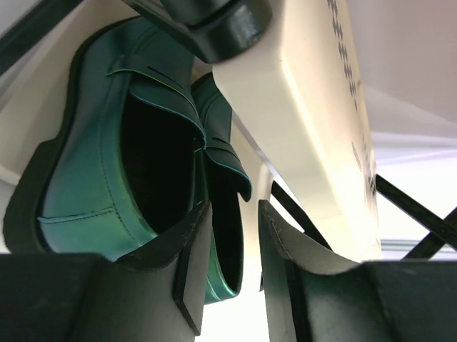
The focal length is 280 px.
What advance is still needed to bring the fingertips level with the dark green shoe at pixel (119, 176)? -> approx. 0.025 meters
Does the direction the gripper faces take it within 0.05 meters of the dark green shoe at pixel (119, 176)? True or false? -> false
